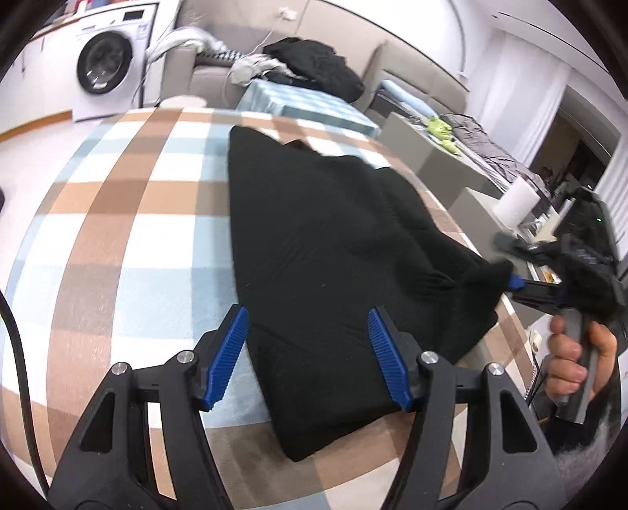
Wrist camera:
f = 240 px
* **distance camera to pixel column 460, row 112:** 296.7 cm.
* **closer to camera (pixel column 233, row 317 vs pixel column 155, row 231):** Pixel column 233, row 317.
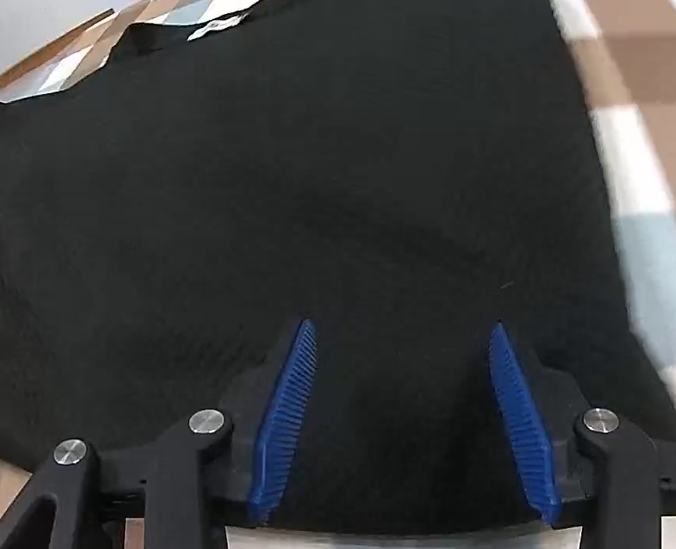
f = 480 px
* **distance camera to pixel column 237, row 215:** 20.4 cm.
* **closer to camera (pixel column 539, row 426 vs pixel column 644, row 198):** Pixel column 539, row 426.
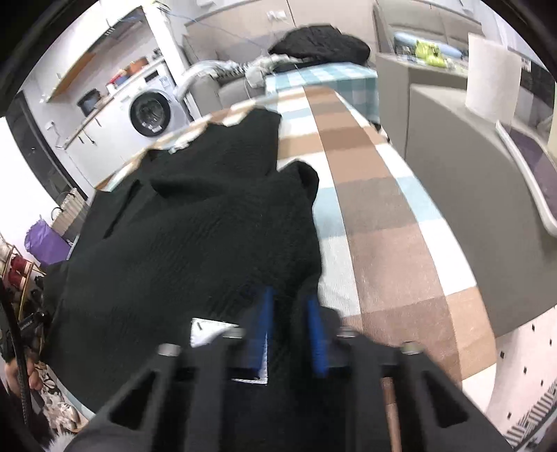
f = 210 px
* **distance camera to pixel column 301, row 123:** 32.6 cm.
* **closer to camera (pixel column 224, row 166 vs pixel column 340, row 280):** Pixel column 340, row 280.
